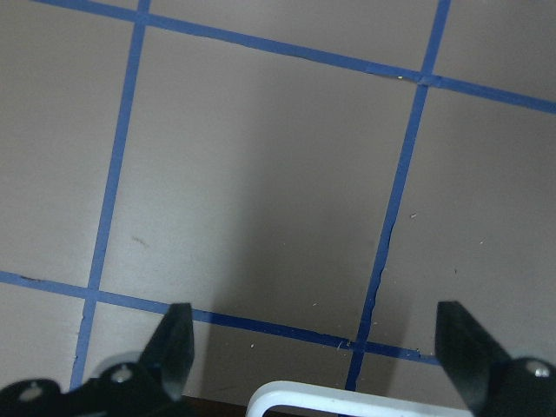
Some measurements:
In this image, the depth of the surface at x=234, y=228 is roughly 351 mm.
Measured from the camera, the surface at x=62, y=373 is 359 mm away.
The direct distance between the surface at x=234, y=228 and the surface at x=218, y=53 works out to 148 mm.
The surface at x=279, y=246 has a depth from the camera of 353 mm.
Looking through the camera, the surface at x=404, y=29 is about 341 mm away.
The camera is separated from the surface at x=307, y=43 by 340 mm.
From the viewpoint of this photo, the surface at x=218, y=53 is 340 mm away.
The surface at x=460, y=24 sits 341 mm from the camera.
